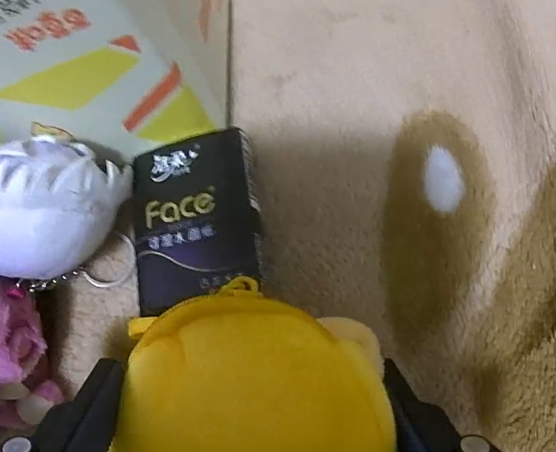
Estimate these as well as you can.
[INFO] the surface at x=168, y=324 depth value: 101 mm
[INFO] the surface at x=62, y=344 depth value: 154 mm
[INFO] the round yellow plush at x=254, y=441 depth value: 82 mm
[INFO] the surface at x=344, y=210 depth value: 153 mm
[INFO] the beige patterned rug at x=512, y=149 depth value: 146 mm
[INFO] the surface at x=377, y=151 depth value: 157 mm
